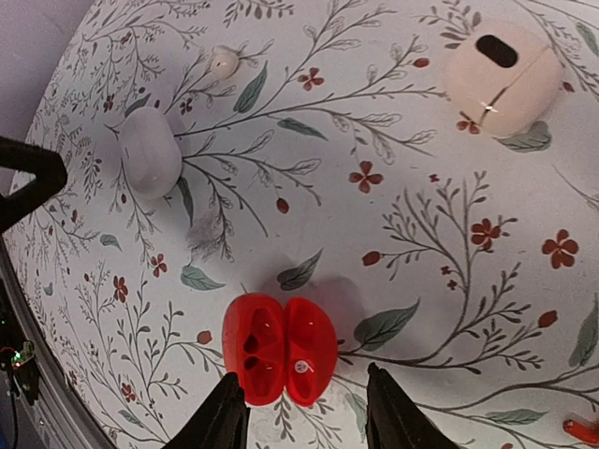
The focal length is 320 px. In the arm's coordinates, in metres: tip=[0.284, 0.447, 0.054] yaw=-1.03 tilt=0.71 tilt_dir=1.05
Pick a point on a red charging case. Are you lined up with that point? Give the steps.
Red charging case: at (279, 348)
Spot straight below the gripper: (332, 362)
Gap right in the image ≈ -0.022 m
Gap up in the image ≈ 0.005 m
Image right, in the arm's axes = (cos(yaw), sin(yaw)) = (cos(-1.03), sin(-1.03)) = (0.515, -0.857)
Image up, in the arm's axes = (-sin(yaw), cos(yaw)) = (0.857, 0.515)
Move = gap right × image right + gap up × image up = -0.022 × (0.515, -0.857) + 0.005 × (0.857, 0.515) = (-0.007, 0.021) m
Target = tip + move = (0.284, 0.447) + (-0.007, 0.021) = (0.277, 0.468) m
Distance to move = √((-0.007)² + 0.021²) = 0.022 m
Lined up (within 0.02 m)? 0.022 ≥ 0.02, so no
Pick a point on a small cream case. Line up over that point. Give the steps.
Small cream case: at (504, 72)
Spot straight below the gripper: (332, 362)
Gap right in the image ≈ 0.079 m
Gap up in the image ≈ 0.108 m
Image right, in the arm's axes = (cos(yaw), sin(yaw)) = (cos(-1.03), sin(-1.03)) = (0.515, -0.857)
Image up, in the arm's axes = (-sin(yaw), cos(yaw)) = (0.857, 0.515)
Move = gap right × image right + gap up × image up = 0.079 × (0.515, -0.857) + 0.108 × (0.857, 0.515) = (0.133, -0.012) m
Target = tip + move = (0.284, 0.447) + (0.133, -0.012) = (0.417, 0.435) m
Distance to move = √(0.133² + (-0.012)²) = 0.134 m
Lined up before moving (within 0.02 m)? 0.134 ≥ 0.02, so no
